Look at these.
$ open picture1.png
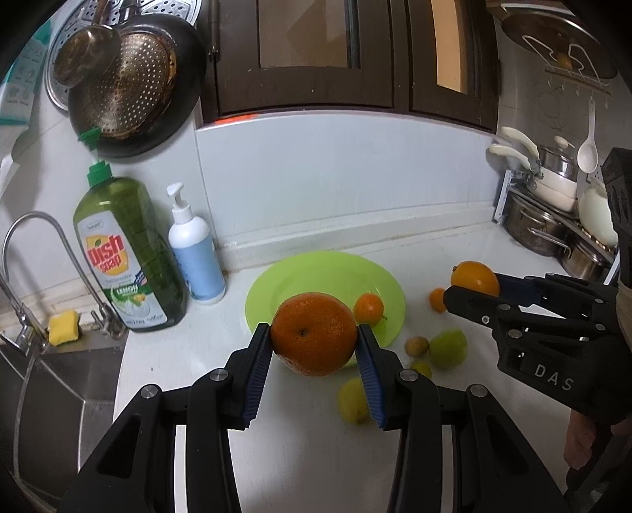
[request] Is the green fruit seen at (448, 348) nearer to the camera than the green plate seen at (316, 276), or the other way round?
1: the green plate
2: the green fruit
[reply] 2
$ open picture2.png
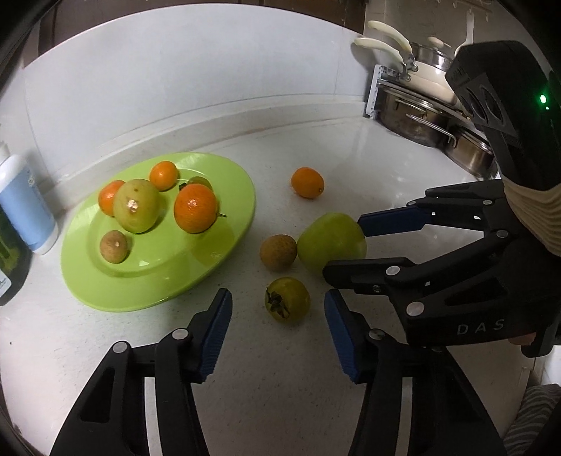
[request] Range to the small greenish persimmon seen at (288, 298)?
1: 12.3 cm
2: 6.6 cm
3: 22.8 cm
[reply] 1
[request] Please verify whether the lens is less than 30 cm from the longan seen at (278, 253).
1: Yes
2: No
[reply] 1
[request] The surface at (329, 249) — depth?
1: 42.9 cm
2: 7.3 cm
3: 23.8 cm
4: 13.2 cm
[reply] 4
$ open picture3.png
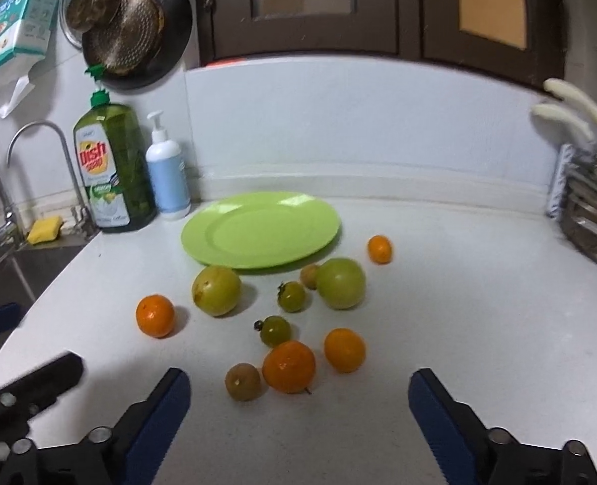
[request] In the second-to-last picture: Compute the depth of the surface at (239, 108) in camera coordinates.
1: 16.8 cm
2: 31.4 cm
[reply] 2
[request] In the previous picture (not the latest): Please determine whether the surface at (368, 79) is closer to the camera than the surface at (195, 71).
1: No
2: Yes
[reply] 1
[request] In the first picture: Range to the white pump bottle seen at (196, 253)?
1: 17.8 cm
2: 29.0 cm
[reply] 2
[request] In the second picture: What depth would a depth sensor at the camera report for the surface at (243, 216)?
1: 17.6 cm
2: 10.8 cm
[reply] 1
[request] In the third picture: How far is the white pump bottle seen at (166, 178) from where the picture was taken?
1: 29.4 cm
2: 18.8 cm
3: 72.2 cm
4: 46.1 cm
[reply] 4
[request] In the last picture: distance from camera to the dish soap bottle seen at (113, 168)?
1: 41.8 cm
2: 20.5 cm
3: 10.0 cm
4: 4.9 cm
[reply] 1
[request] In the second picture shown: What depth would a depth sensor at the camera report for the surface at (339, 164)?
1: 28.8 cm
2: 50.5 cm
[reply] 1
